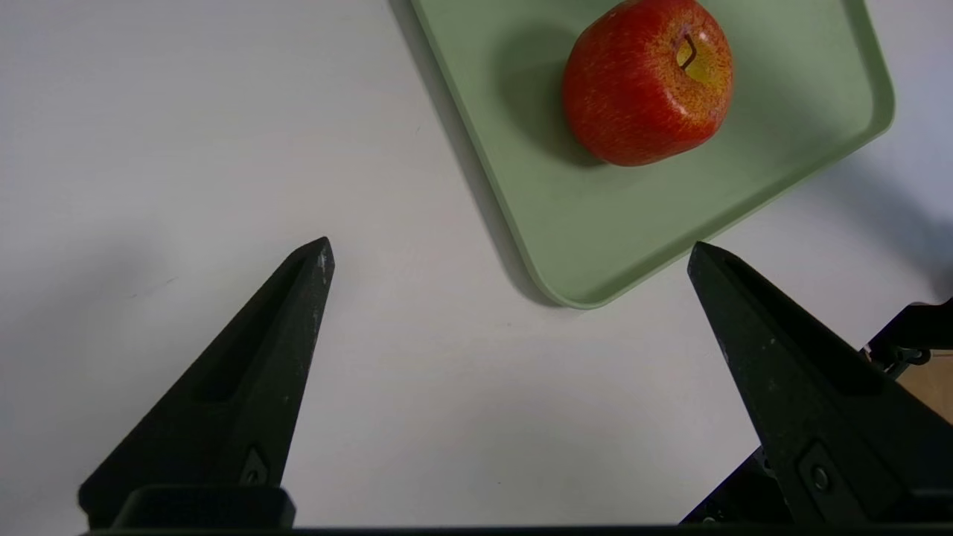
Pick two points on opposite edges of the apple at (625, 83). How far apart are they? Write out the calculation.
Actual size ≈ 8.0 cm
Endpoints: (562, 83), (732, 83)
Apparent size = 732 - 562 = 170 px
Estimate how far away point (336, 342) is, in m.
0.210
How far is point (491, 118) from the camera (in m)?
0.246
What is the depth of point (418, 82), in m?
0.236
